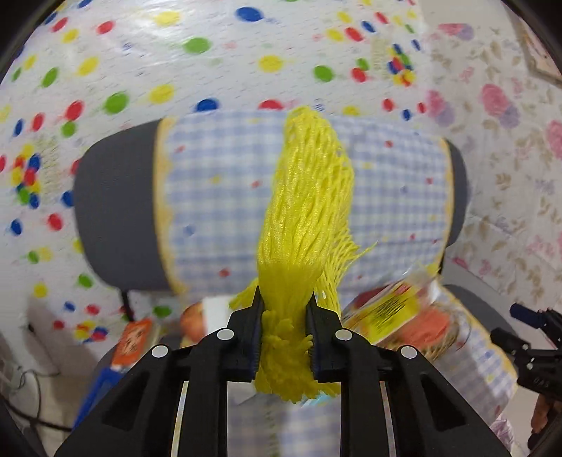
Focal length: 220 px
Need depth of the spot at pixel x=231, y=248 from the camera.
A. 12 inches
B. 25 inches
C. 6 inches
Answer:
A
Please estimate how far the spot at pixel x=115, y=158 lies from the spot at pixel x=440, y=194.
A. 47 inches
B. 13 inches
C. 7 inches
D. 24 inches
Answer:
D
Give the depth of the spot at pixel x=115, y=158 relative to the camera.
A. 10 inches
B. 44 inches
C. 21 inches
D. 5 inches
Answer:
A
The spot at pixel x=230, y=407 or the spot at pixel x=276, y=254: which one is nearer the camera?
A. the spot at pixel x=276, y=254
B. the spot at pixel x=230, y=407
Answer:
A
